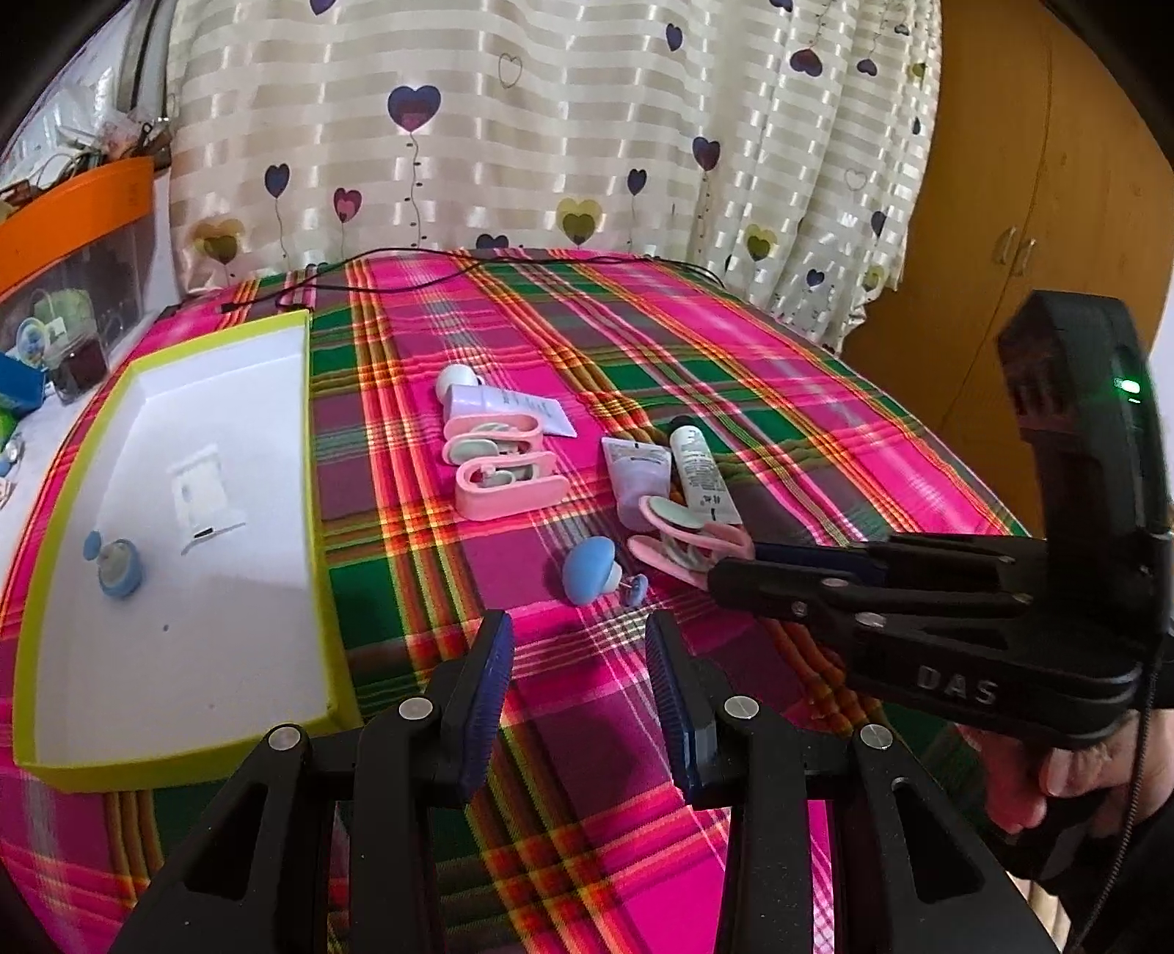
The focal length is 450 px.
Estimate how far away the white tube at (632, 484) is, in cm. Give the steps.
Real size ≈ 2.6 cm
Edge pixels: (611, 483), (669, 488)
Apparent size = sqrt((669 - 611)^2 + (488 - 483)^2) = 58 px
Depth = focal length * real size / apparent size = 450 * 2.6 / 58 = 20.2 cm
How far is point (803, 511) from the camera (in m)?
0.228
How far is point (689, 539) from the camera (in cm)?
15.9
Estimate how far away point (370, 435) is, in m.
0.217
